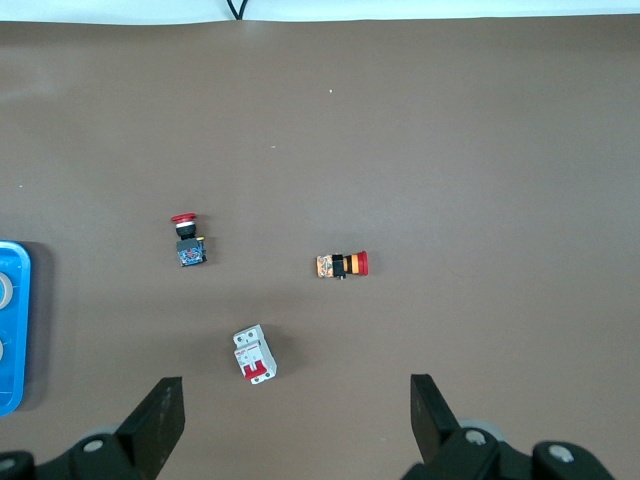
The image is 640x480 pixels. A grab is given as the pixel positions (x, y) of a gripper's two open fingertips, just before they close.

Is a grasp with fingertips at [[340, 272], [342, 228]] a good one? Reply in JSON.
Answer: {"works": false, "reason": "finger_hits_object"}

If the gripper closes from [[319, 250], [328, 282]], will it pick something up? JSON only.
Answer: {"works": true}

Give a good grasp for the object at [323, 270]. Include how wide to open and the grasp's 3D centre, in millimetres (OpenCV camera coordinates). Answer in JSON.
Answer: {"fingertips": [[340, 247], [344, 283]], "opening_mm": 57, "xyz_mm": [32, 37, 605]}

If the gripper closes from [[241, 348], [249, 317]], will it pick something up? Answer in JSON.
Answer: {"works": false, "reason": "finger_hits_object"}

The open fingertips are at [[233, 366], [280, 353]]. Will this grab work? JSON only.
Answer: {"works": true}

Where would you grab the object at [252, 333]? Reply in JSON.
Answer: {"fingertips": [[230, 361], [282, 356]]}

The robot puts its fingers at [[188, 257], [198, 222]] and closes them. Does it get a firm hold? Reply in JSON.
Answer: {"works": false, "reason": "too_narrow"}

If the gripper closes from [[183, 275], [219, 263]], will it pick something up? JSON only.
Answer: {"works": false, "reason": "slips"}

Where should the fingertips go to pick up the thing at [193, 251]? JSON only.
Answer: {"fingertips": [[188, 211], [191, 268]]}

